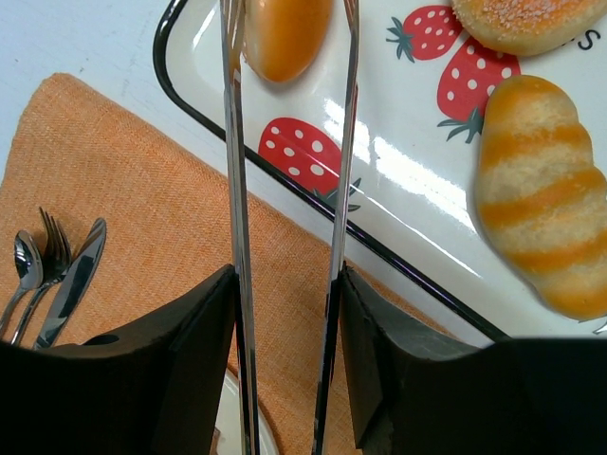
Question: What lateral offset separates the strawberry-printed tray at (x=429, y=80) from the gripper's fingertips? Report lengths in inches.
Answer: For the strawberry-printed tray at (x=429, y=80): 3.2 in right.

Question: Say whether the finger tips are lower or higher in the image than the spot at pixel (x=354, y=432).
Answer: In the image, the finger tips appear higher than the spot at pixel (x=354, y=432).

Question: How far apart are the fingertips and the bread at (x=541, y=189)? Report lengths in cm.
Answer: Approximately 13.0 cm.

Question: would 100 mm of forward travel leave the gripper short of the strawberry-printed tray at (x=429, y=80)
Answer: Yep.

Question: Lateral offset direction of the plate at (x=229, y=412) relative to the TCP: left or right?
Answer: I'd say left.

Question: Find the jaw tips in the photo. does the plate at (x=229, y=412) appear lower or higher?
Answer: In the photo, the plate at (x=229, y=412) appears lower than the jaw tips.

